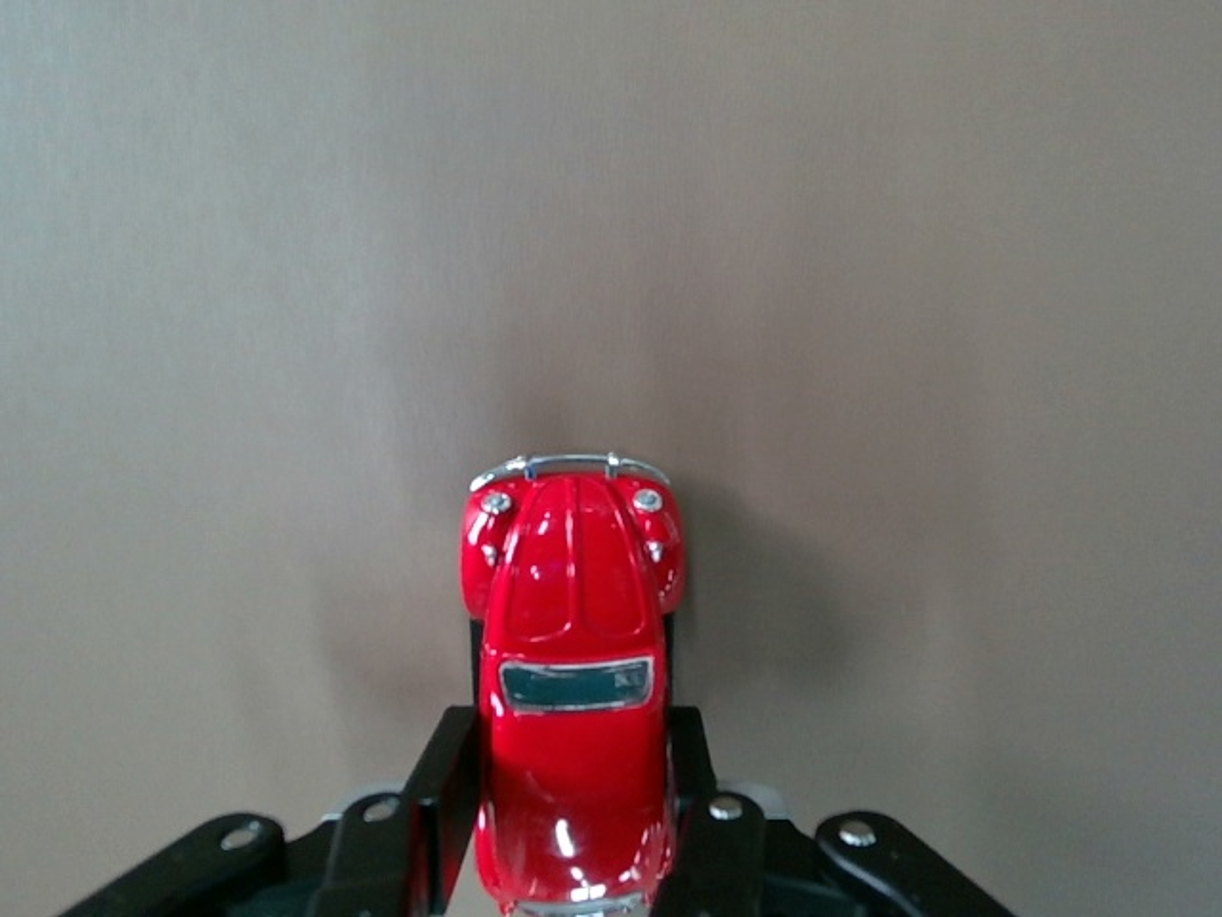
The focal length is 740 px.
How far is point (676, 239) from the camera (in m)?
0.15
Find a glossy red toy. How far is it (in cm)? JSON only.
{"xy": [575, 564], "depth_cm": 13.6}
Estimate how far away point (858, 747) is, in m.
0.17
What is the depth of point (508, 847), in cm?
13.7
